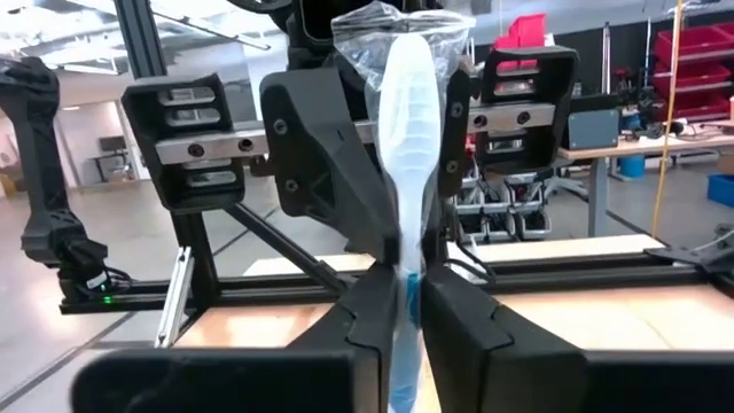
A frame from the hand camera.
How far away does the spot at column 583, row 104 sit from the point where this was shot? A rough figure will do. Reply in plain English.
The depth is 189 centimetres.

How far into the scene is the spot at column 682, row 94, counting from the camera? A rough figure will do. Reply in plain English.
The spot at column 682, row 94 sits about 362 centimetres away.

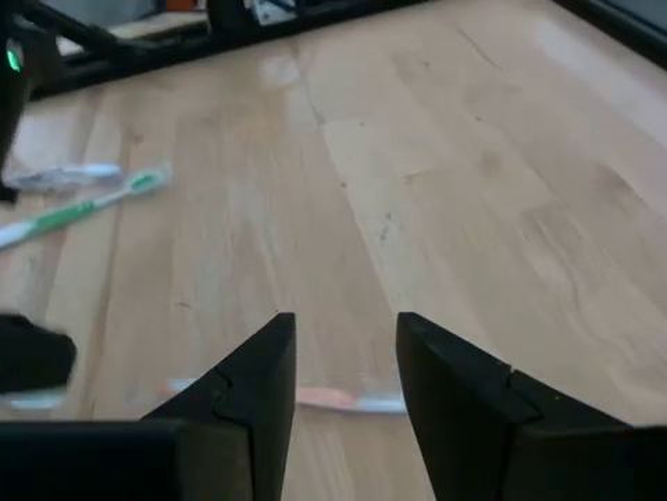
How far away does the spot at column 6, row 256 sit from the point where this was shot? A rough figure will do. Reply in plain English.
The depth is 36 centimetres.

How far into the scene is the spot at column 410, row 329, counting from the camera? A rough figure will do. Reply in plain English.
The spot at column 410, row 329 sits about 10 centimetres away.

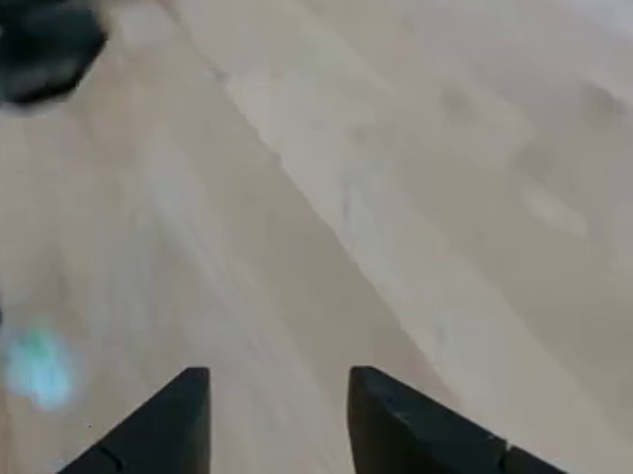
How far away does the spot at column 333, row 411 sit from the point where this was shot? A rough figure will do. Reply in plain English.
The depth is 27 centimetres.

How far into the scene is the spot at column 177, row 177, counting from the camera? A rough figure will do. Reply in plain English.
The spot at column 177, row 177 sits about 38 centimetres away.

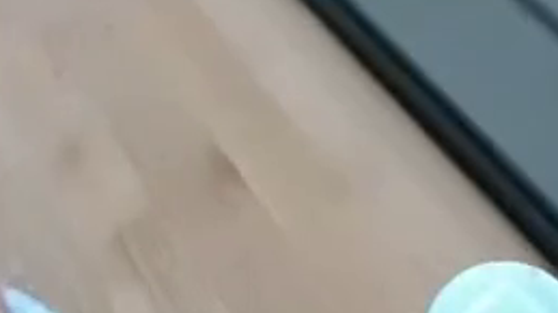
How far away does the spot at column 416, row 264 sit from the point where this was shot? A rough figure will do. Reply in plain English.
The depth is 37 centimetres.

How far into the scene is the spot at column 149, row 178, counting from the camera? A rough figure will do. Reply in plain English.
The spot at column 149, row 178 sits about 41 centimetres away.

